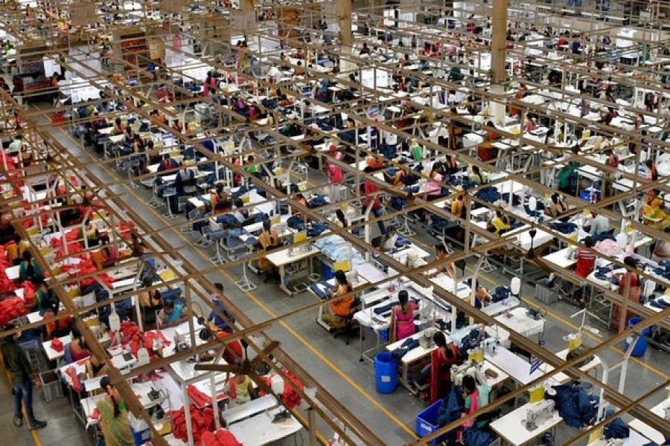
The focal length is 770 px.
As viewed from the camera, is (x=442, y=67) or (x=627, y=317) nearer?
(x=627, y=317)

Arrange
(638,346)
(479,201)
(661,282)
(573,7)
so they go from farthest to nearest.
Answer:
(573,7)
(638,346)
(479,201)
(661,282)

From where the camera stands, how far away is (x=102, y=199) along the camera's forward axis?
1261 centimetres

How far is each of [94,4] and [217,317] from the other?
17.7 meters

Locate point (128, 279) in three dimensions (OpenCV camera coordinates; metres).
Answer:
(-4.09, 1.11, 15.28)

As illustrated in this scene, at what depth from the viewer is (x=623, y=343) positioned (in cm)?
1418

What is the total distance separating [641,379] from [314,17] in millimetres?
31063

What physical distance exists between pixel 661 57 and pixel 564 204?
1402 cm

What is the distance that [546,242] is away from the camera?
639 inches

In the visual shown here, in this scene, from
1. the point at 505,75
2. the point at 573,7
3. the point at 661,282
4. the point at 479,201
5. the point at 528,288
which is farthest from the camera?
the point at 573,7

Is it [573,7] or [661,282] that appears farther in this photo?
[573,7]

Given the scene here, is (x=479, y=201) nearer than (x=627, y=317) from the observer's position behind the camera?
Yes

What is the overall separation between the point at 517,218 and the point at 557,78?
18.8 meters

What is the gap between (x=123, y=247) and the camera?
16.2 metres

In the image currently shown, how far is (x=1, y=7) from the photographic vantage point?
34.1 meters

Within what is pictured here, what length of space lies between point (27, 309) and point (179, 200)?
663 centimetres

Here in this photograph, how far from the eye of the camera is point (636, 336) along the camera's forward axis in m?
10.0

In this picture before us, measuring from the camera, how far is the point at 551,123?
2431 cm

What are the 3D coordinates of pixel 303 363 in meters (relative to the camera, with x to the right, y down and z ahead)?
(-0.57, 2.54, 13.94)

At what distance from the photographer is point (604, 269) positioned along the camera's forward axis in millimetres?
14766

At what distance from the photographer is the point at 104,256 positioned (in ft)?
51.7

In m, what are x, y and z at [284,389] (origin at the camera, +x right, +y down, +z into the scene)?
(-0.75, 2.49, 11.48)

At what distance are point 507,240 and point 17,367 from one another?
305 inches
